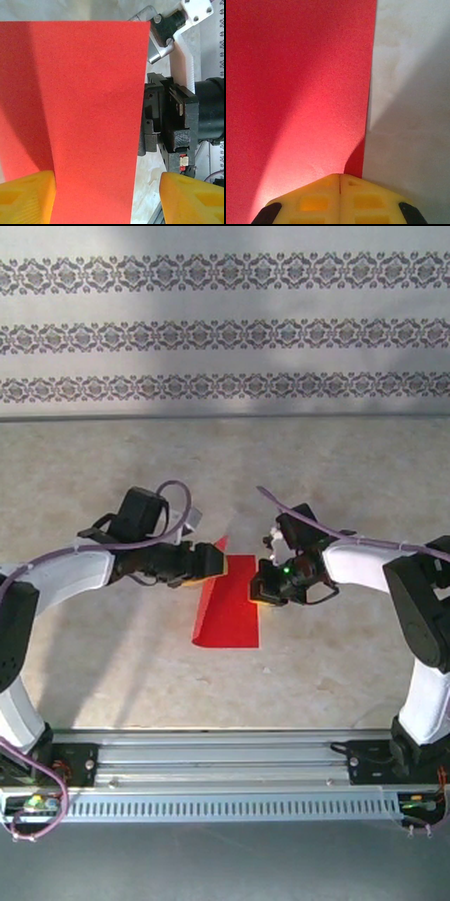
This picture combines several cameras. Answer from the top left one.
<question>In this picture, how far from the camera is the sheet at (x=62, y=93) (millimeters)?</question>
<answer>Close to 78 millimeters.</answer>
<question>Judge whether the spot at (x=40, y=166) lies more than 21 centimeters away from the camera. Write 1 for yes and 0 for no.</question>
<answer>0</answer>
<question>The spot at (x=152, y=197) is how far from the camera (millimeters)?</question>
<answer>344 millimeters, roughly.</answer>
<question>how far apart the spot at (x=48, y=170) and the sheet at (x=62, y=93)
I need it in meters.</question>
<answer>Around 0.039 meters.</answer>
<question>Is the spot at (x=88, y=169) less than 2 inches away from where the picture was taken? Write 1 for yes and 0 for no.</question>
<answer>0</answer>
